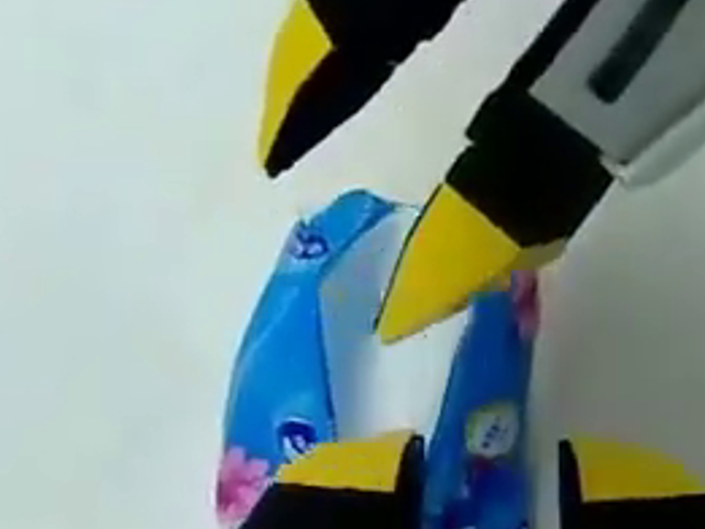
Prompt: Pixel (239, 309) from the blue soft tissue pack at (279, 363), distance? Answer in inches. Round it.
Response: 3 inches

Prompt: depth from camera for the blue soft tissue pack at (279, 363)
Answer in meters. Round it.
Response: 0.17 meters

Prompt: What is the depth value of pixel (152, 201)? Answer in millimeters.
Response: 267 millimeters

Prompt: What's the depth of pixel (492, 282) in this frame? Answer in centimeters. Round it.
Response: 11 centimeters

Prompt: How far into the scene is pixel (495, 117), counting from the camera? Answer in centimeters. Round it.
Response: 10 centimeters

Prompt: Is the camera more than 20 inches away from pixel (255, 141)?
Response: no

